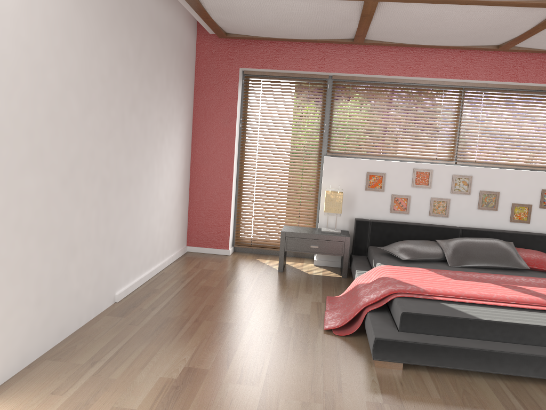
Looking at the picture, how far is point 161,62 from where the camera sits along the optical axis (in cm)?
420

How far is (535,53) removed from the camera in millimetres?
4865

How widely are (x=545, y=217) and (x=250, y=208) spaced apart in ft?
10.4

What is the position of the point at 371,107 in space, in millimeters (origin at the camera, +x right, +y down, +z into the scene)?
(1100, -1089, 5261)

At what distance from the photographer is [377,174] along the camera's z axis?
5.06 metres

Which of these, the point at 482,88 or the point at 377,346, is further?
the point at 482,88

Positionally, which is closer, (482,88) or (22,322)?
(22,322)

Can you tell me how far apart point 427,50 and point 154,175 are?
3102mm

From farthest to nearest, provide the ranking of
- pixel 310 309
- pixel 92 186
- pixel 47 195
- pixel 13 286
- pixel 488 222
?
pixel 488 222 → pixel 310 309 → pixel 92 186 → pixel 47 195 → pixel 13 286

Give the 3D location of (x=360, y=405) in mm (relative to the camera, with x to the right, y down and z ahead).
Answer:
(436, 1003, 2363)

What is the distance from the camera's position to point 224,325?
3300 mm

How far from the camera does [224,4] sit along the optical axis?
379cm

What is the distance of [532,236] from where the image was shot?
4.79 m

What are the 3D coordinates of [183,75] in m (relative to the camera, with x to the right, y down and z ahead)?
(-0.92, -1.33, 4.84)

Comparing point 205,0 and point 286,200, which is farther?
point 286,200

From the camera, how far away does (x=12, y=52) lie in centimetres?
222

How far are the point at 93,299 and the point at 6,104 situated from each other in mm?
1530

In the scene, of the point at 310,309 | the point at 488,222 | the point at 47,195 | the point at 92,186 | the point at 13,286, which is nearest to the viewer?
the point at 13,286

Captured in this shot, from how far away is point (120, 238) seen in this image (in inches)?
142

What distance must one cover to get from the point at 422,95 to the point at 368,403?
3.81 meters

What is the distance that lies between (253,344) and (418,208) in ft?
9.12

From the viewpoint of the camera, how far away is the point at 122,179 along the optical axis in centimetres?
357

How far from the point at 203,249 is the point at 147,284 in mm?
1377
